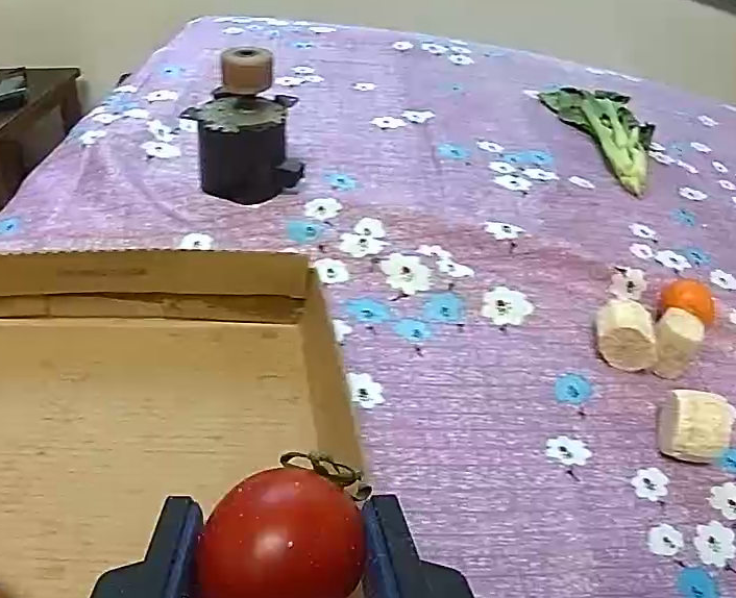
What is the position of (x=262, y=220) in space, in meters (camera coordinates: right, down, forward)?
(-0.061, -0.046, 0.367)

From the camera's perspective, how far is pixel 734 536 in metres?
0.247

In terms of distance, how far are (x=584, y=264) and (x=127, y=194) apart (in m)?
0.278

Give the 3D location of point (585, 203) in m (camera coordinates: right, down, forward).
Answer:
(0.162, -0.072, 0.455)

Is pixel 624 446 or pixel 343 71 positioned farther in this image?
pixel 343 71

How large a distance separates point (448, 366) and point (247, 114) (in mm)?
201

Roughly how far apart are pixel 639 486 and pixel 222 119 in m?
0.308

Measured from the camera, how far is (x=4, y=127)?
1096mm

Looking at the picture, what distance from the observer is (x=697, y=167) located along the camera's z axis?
1.808 ft

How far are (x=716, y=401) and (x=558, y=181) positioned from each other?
246 millimetres

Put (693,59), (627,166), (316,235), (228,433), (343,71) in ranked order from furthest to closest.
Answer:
(693,59), (343,71), (627,166), (316,235), (228,433)

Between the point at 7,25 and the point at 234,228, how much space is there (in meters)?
1.331

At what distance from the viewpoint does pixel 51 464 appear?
22.3 centimetres

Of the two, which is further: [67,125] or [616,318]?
[67,125]

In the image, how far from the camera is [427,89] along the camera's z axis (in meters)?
0.585

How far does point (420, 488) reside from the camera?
9.95 inches

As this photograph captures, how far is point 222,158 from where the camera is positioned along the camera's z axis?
38.2 centimetres

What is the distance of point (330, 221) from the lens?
39.2 centimetres

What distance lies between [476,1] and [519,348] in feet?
3.794

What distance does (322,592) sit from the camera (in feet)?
0.323

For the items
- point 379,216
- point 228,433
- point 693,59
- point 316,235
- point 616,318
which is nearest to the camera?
point 228,433

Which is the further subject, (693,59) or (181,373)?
(693,59)

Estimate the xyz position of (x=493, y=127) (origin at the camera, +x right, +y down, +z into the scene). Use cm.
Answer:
(11.1, -14.8, 53.9)
